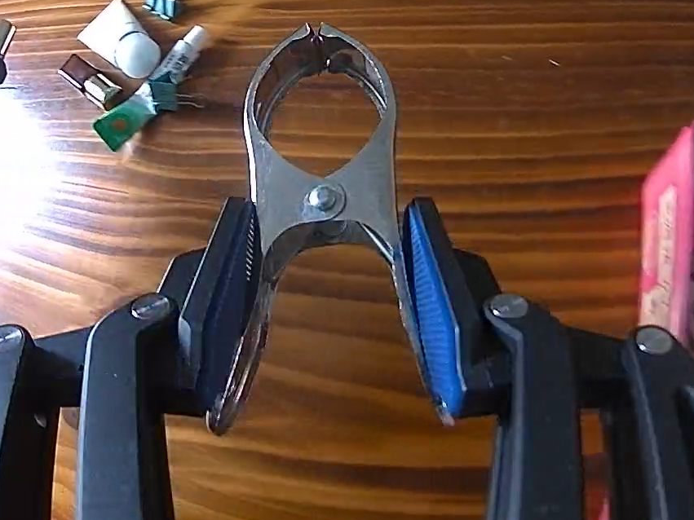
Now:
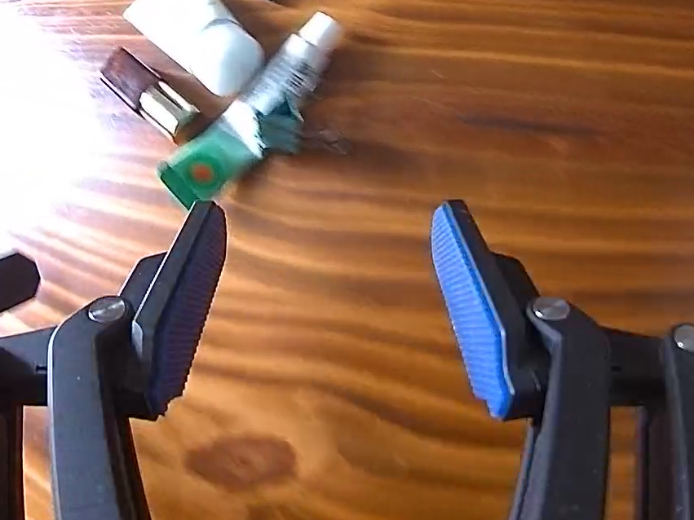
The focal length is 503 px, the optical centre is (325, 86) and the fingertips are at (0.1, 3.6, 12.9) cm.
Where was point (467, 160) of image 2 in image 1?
[280, 109]
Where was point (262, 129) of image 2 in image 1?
[154, 95]
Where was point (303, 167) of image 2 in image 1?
[182, 119]
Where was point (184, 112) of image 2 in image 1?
[111, 90]
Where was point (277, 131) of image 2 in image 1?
[164, 96]
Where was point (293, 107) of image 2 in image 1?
[175, 81]
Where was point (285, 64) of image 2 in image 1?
[173, 57]
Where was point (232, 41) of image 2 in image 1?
[141, 44]
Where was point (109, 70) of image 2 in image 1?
[65, 68]
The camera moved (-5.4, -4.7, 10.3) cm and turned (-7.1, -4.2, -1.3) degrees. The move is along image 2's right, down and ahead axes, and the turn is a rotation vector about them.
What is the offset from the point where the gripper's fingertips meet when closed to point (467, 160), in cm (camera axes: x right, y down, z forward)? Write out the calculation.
Match in image 1: (280, 109)
Lens distortion: small
Without the rotation = (280, 109) rotated by (7.1, 4.2, 1.3) degrees = (317, 46)
Disparity in x = 317 - 467 = -150 px
Pixels from centre = 317 - 325 = -8 px
Depth = (focal length · move right - pixels from centre · move ahead) / disparity = (503 · (-5.4) - (-8) · 10.3) / (-150) = (-2716.2 - (-82.4)) / (-150) = -2633.8 / (-150) = 17.6 cm
Right of the camera ≈ 5.2 cm
Down from the camera ≈ 2.7 cm
From the fingertips = (right, down, depth) - fingertips = (5.2, 2.7, 17.6) - (0.1, 3.6, 12.9) = (5.1, -0.9, 4.7) cm
Would closing now pinch that exact spot? no
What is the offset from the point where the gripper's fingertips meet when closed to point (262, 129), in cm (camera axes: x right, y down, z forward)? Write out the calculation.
Match in image 1: (154, 95)
Lens distortion: small
Without the rotation = (154, 95) rotated by (7.1, 4.2, 1.3) degrees = (194, 30)
Disparity in y = 30 - 129 = -99 px
Pixels from centre = 30 - 86 = -56 px
Depth = (focal length · move down - pixels from centre · move ahead) / disparity = (503 · (-4.7) - (-56) · 10.3) / (-99) = (-2364.1 - (-576.8)) / (-99) = -1787.3 / (-99) = 18.1 cm
Right of the camera = (x - centre x) · depth / focal length = (262 - 325) · 18.1 / 503 = -2.3 cm
Down from the camera = (y - centre y) · depth / focal length = (129 - 86) · 18.1 / 503 = 1.5 cm
From the fingertips = (right, down, depth) - fingertips = (-2.3, 1.5, 18.1) - (0.1, 3.6, 12.9) = (-2.4, -2.1, 5.2) cm
Would closing now pinch that exact spot? no
